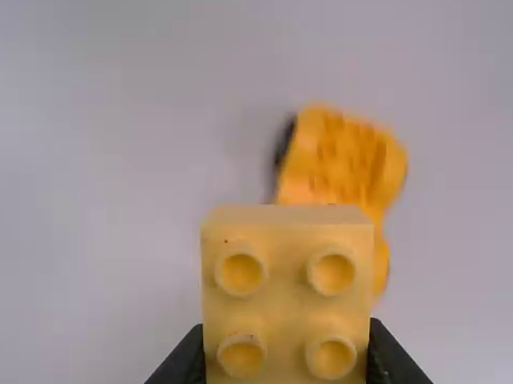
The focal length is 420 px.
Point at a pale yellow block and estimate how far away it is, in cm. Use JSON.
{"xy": [287, 267], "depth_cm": 7.8}
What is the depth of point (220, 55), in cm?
22.6
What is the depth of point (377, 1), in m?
0.262
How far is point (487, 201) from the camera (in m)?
0.243
